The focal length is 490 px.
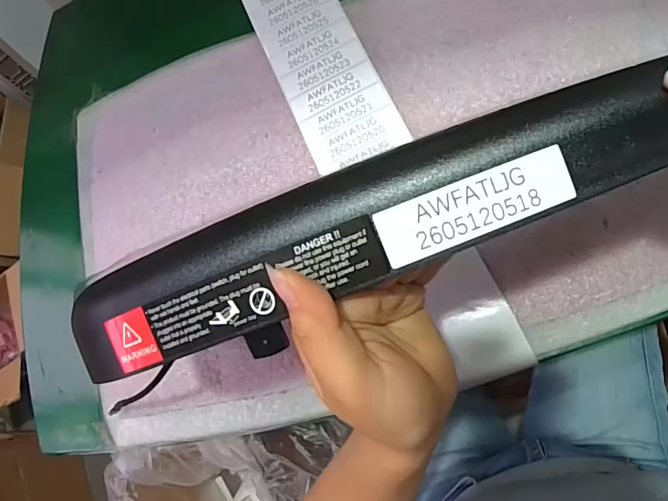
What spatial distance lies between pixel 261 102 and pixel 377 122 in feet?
0.343

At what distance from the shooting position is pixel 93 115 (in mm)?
476

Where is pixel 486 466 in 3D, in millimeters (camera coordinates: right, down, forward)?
(147, 230, 464)

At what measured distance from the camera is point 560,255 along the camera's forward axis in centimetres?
31.0

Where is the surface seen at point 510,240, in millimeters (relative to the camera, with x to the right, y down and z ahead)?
(117, -6, 313)

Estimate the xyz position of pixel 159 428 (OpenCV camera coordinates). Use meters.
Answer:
(-0.154, 0.148, 0.381)

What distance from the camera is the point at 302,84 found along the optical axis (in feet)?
1.279

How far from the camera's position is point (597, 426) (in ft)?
1.551

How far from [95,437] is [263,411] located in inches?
7.59

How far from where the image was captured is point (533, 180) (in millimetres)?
160

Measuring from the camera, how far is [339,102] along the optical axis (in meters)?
0.381

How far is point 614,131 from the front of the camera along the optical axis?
0.498 ft

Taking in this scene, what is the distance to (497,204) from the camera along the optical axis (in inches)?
6.40

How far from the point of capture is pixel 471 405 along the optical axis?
1.775 ft
